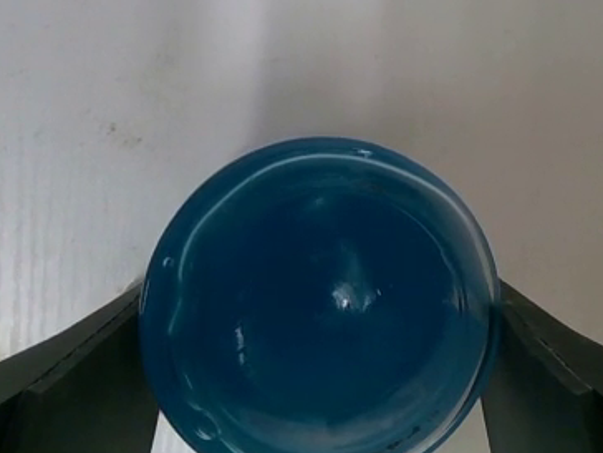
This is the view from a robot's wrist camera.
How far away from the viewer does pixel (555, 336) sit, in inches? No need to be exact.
4in
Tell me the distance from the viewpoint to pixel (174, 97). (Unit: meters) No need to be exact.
0.18m
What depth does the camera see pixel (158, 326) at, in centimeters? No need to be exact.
11cm
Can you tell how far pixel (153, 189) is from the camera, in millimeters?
180mm
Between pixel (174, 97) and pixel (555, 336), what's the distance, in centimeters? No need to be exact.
12cm
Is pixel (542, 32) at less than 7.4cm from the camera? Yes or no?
no
